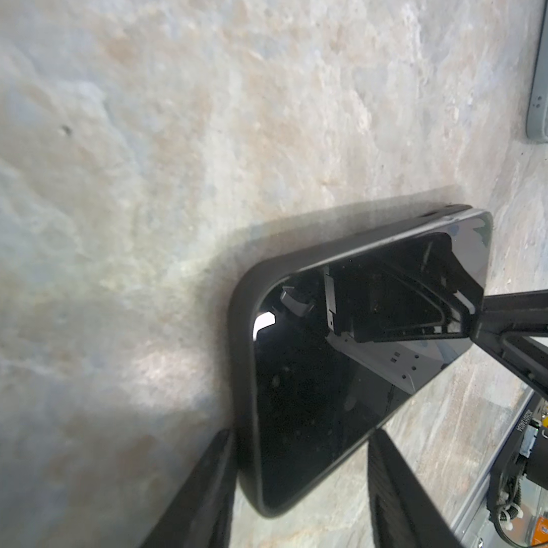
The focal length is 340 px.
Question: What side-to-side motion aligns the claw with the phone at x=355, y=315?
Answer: right: 19 millimeters

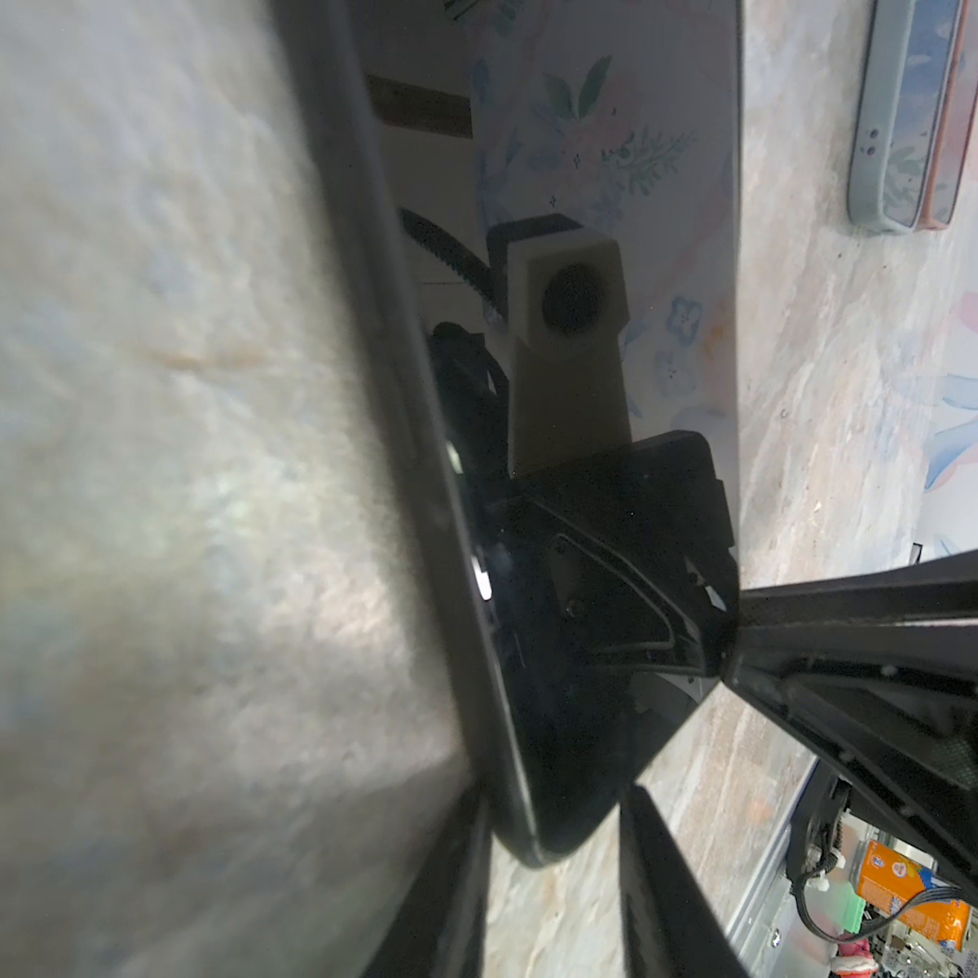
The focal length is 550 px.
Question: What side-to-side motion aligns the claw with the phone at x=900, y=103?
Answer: right: 118 millimeters

